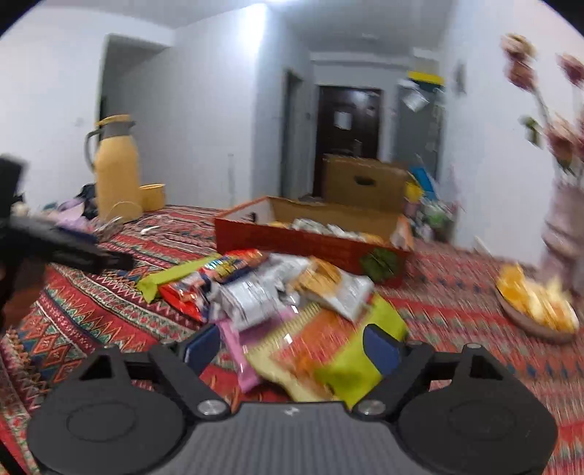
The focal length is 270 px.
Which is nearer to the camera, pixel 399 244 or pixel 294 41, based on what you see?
pixel 399 244

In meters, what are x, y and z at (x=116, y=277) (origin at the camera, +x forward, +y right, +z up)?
(0.381, -0.296, -0.022)

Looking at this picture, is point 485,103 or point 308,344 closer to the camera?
point 308,344

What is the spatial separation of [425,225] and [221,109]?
96.61 inches

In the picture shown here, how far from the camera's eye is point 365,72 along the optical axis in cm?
376.3

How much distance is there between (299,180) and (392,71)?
104.13 inches

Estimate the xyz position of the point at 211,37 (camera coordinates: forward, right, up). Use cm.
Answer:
(228.7, -99.6, 271.2)

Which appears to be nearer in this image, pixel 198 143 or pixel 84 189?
pixel 84 189

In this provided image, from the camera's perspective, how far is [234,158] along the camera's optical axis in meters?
2.834

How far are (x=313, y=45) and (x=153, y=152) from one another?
3005 millimetres

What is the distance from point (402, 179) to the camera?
1.127 meters

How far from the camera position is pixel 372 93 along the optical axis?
12.835ft

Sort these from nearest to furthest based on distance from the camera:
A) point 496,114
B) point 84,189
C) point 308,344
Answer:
point 308,344 < point 496,114 < point 84,189

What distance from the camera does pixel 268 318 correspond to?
26.4 centimetres

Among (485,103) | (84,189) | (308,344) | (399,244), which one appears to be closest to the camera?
(308,344)

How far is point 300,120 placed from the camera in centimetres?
397.4

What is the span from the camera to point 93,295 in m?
0.326

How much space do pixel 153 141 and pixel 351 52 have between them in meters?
3.457

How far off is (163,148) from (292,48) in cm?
232.5

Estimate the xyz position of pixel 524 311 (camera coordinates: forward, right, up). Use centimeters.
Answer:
(28.4, 33.6, -7.0)

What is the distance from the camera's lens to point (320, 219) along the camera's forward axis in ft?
2.048

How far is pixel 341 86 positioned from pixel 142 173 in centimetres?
362.0

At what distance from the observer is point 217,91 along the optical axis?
8.384ft
